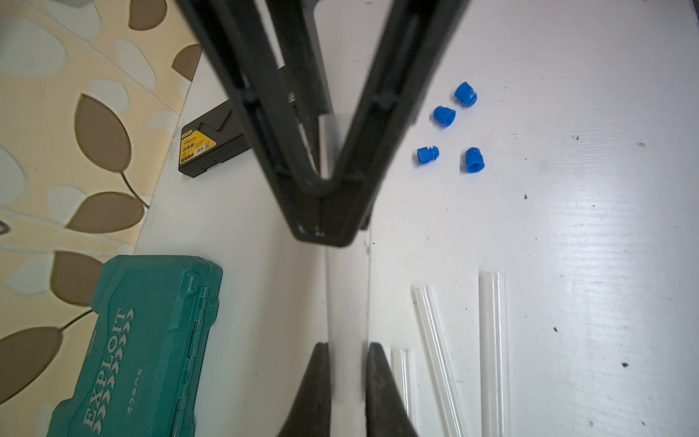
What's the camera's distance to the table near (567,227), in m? 0.201 m
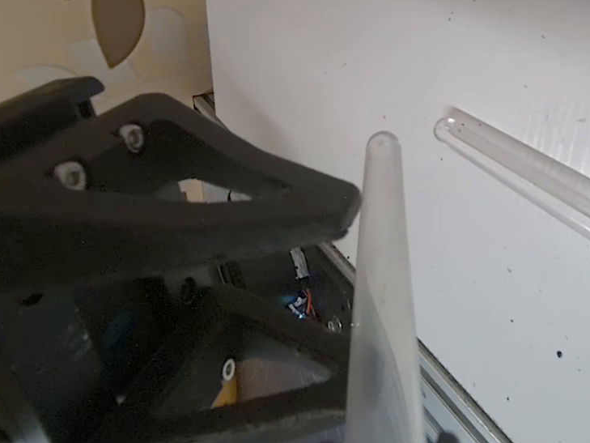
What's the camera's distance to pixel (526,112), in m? 0.227 m
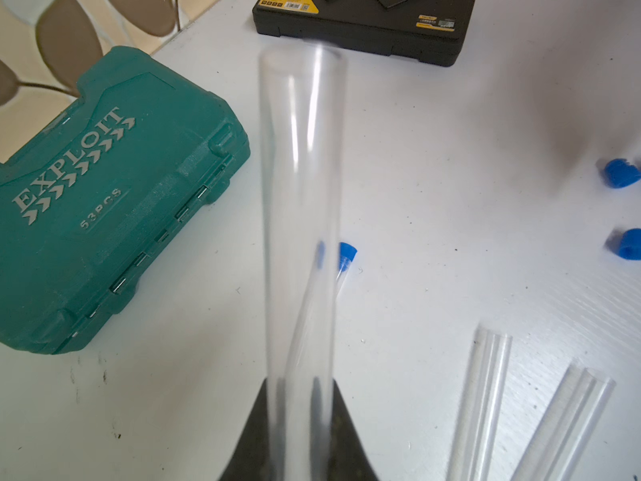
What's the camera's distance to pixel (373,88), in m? 0.298 m
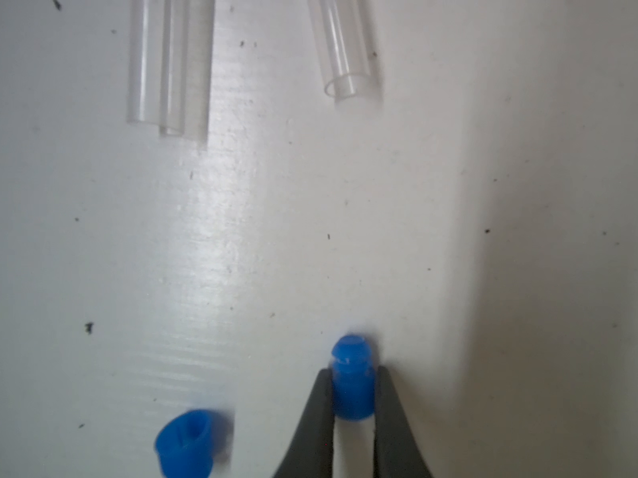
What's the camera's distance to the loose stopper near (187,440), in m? 0.099 m
